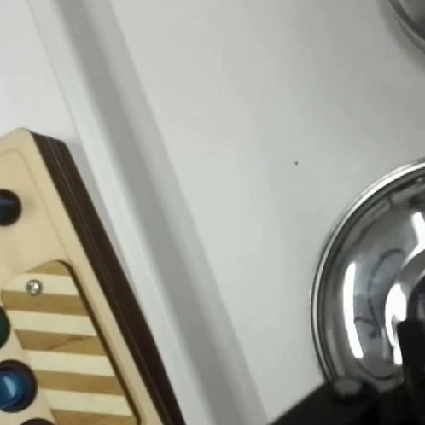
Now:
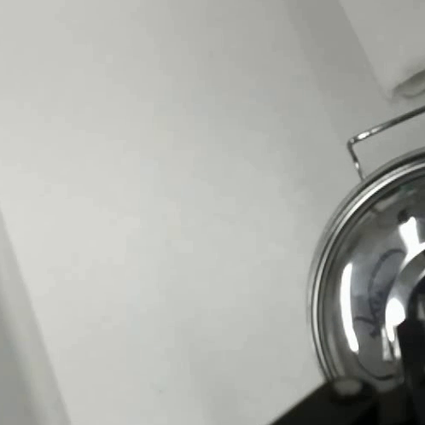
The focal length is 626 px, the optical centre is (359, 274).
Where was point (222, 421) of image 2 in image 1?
[279, 82]
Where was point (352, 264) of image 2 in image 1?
moved
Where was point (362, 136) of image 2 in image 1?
out of view
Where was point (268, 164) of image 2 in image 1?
out of view
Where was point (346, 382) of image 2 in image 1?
on the gripper
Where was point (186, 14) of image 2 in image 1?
out of view
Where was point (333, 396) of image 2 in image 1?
on the gripper
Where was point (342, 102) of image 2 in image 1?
out of view
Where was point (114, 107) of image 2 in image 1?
out of view
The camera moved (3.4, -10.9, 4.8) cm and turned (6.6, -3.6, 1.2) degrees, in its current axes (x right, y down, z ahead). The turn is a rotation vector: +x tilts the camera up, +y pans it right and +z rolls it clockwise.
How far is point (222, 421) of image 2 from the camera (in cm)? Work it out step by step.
In image 1: (279, 82)
Lens distortion: small
With the camera's turn undone = (279, 82) rotated by (-6.6, 3.6, -1.2) degrees = (317, 161)
Disparity in y = 161 − 421 = -260 px
Pixels from centre = 161 − 274 = -113 px
Depth = (focal length × move down − pixels from centre × move ahead) / disparity = (626 × (-10.9) − (-113) × 4.8) / (-260) = (-6823.4 − (-542.4)) / (-260) = -6281 / (-260) = 24.2 cm
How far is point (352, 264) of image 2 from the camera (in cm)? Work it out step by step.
In image 1: it moved, so can't triangulate
Depth ≈ 20.4 cm
